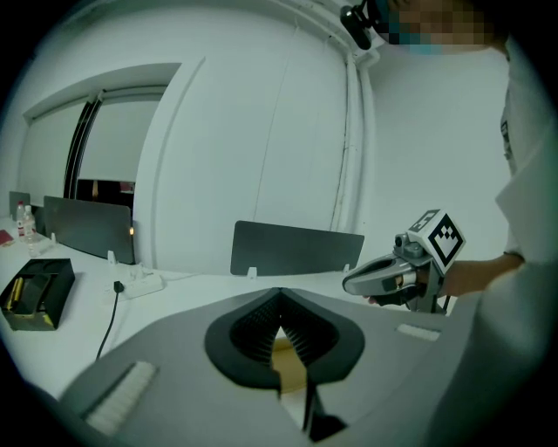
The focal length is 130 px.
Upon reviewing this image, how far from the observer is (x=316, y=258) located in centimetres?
66.9

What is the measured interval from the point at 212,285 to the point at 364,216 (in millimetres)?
965

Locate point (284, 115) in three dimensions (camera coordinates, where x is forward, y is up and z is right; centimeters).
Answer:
(60.7, 58.7, 3.0)

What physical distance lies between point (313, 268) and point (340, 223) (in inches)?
12.49

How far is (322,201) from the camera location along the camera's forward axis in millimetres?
779

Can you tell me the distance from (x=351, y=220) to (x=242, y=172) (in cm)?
78.4

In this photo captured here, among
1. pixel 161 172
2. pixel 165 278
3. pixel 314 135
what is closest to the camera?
pixel 165 278

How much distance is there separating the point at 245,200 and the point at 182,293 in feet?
1.507

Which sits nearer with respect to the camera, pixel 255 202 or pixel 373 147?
pixel 255 202

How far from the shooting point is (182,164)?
1.556ft

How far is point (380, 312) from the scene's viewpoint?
5.3 centimetres

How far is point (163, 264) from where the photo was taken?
0.496m

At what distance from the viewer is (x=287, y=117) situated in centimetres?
61.4

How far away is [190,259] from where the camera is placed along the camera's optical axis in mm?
546

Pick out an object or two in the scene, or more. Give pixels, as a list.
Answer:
- container (287,358)

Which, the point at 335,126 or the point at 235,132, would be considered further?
the point at 335,126

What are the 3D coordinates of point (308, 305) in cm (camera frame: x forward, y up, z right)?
(7.2, -5.1, 1.8)

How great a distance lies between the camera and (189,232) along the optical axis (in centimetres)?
53.1
